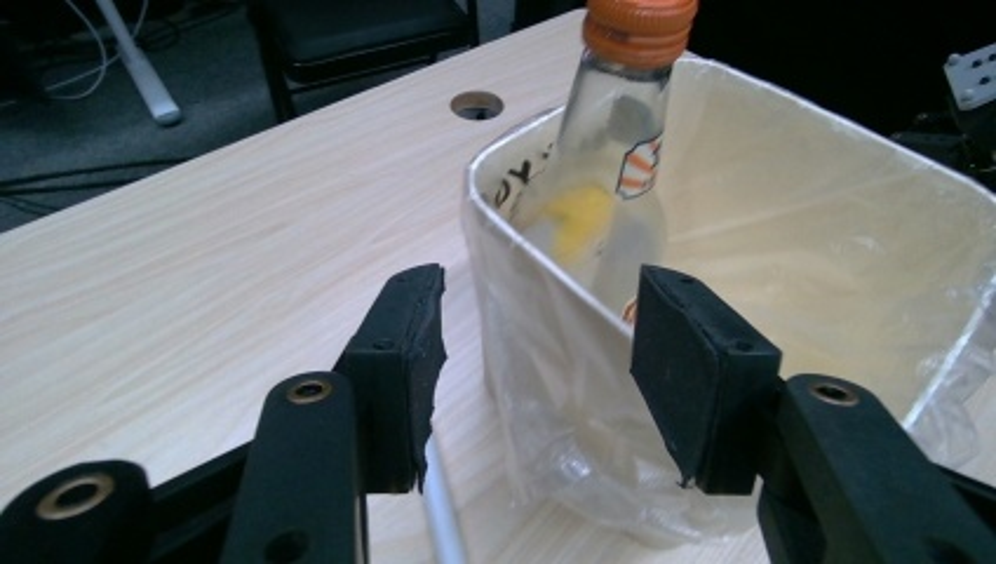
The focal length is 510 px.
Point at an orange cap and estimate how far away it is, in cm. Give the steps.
Location: (640, 27)
Edges: (583, 35), (689, 35)
Span in the image = 689 - 583 = 106 px
Physical span ~ 2.9 cm
Distance from the camera = focal length * physical span / span in the image = 510 * 2.9 / 106 = 14.0 cm
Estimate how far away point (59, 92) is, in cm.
156.8
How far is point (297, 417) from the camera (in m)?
0.064
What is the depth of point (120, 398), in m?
0.281
